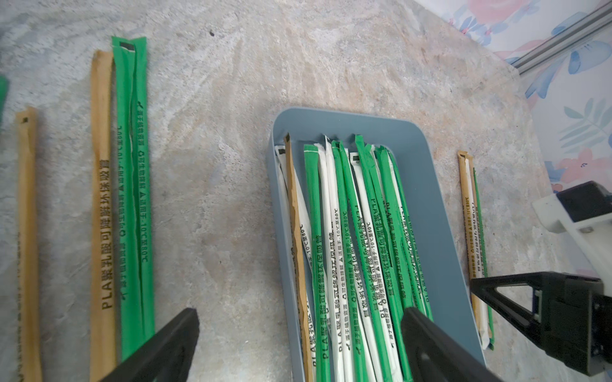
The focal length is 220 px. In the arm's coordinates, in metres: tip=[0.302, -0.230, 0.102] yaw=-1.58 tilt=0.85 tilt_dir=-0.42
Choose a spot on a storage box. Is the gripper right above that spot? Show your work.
Storage box: at (427, 204)
Where the gripper would land: (257, 292)
Gap right in the picture ≈ 0.175 m
Gap up in the picture ≈ 0.076 m
Picture right, in the arm's axes = (cos(yaw), sin(yaw)) = (cos(-1.58), sin(-1.58)) = (-0.009, -1.000)
Picture up, in the arm's axes = (-sin(yaw), cos(yaw)) = (1.000, -0.009)
Move = gap right × picture right + gap up × picture up = 0.175 × (-0.009, -1.000) + 0.076 × (1.000, -0.009) = (0.074, -0.176) m
Goal = tip + move = (0.302, -0.230) + (0.074, -0.176) = (0.376, -0.406) m
Distance to move = √(0.074² + (-0.176)²) = 0.191 m
Lined up (within 0.02 m)? 0.191 ≥ 0.02, so no
